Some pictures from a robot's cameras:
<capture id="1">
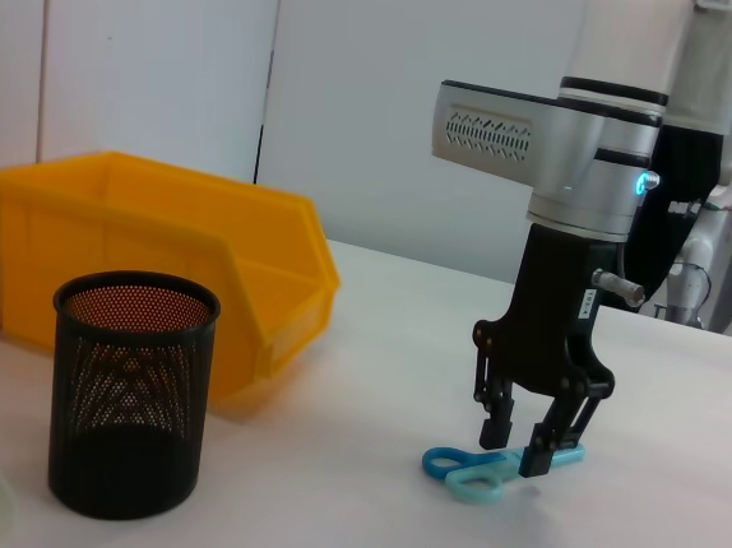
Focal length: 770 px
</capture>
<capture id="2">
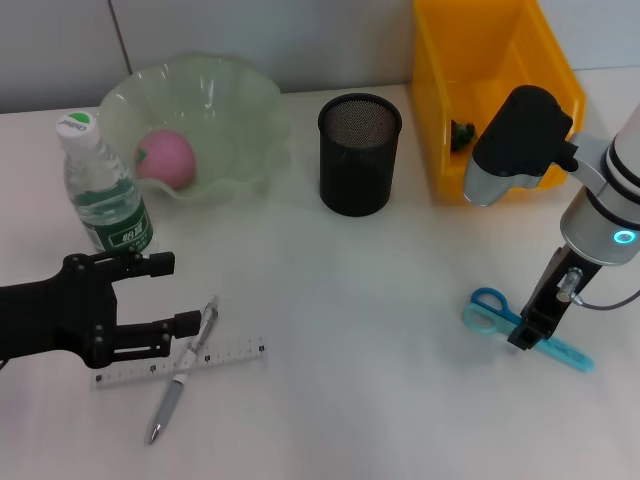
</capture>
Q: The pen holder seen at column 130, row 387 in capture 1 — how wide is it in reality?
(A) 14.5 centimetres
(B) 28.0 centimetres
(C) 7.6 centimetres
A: (C)
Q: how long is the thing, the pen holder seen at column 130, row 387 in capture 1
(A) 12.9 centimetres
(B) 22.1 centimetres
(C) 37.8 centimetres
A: (A)
